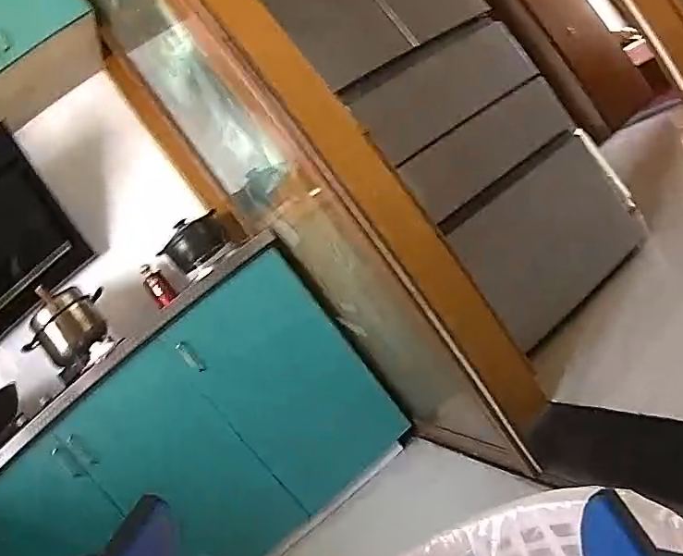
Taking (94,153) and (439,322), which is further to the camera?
(94,153)

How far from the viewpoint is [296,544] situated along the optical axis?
1.578 metres

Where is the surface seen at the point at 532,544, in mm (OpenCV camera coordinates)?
(122, 170, 323)

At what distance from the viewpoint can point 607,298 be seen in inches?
66.83

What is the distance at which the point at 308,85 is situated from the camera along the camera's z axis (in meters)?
1.270

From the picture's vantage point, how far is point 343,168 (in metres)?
1.267

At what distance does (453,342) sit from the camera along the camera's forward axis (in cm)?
110.0

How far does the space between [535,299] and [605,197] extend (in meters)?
0.484

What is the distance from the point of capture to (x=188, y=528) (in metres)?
1.497

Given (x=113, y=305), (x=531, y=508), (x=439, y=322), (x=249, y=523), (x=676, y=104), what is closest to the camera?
(x=531, y=508)

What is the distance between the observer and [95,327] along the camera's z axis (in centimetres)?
170.5

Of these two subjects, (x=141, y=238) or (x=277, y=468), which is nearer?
(x=277, y=468)

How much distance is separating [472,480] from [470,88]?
1.172 metres

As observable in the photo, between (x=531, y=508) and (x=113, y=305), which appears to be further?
(x=113, y=305)

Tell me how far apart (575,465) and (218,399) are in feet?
3.210

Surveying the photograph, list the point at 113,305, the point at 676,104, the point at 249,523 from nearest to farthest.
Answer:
the point at 249,523 → the point at 113,305 → the point at 676,104

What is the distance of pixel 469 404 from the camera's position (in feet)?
3.977

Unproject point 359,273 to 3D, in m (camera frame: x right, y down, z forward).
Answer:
(0.041, -0.011, 1.286)

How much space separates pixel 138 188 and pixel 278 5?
35.01 inches

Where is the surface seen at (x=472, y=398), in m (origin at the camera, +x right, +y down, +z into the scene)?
(0.275, 0.250, 1.155)

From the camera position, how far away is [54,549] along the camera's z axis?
4.506ft

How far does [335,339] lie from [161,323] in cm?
51.0

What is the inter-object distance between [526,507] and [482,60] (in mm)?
1679
